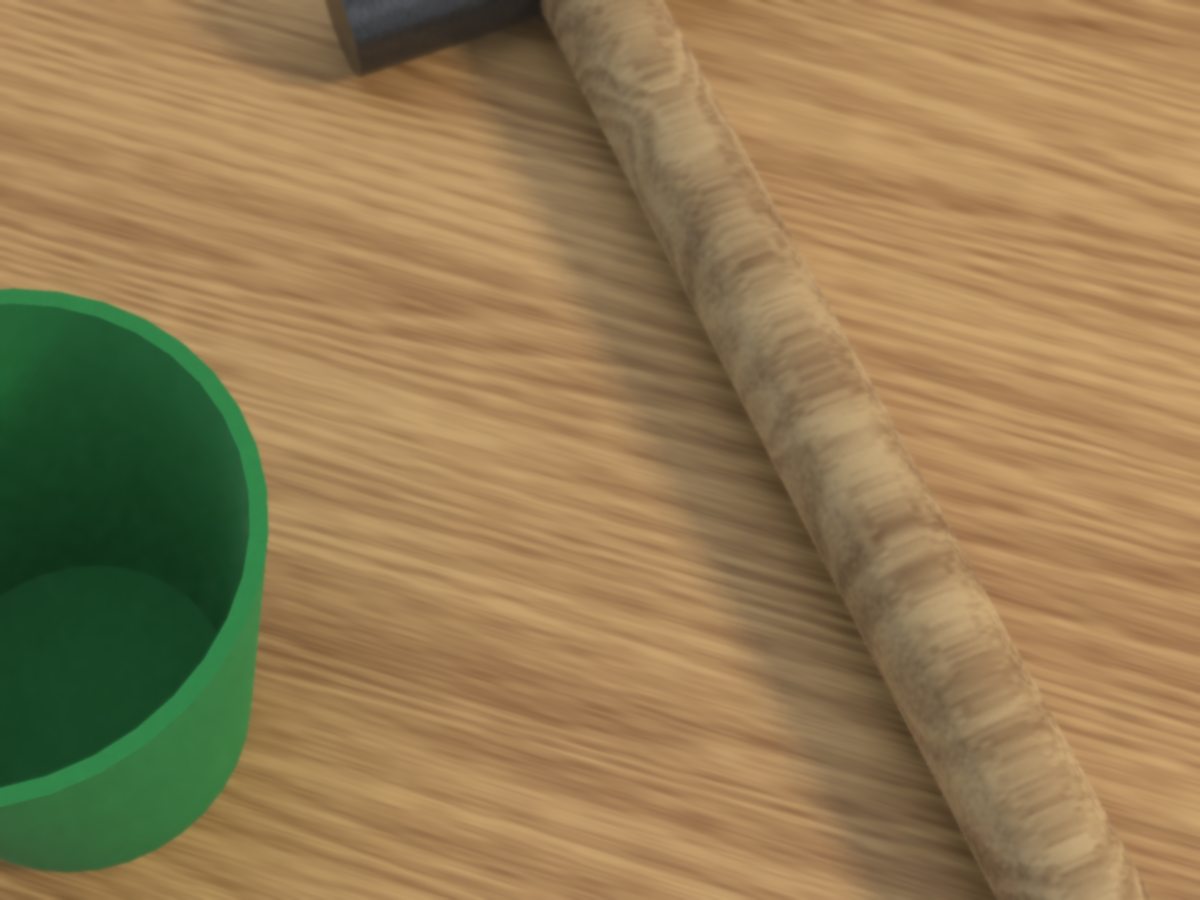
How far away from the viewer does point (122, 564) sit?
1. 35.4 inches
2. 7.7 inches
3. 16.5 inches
3
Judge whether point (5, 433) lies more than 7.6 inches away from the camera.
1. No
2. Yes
2
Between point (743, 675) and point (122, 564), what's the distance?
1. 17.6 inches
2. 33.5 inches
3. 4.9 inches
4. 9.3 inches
3
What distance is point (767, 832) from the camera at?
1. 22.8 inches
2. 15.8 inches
2
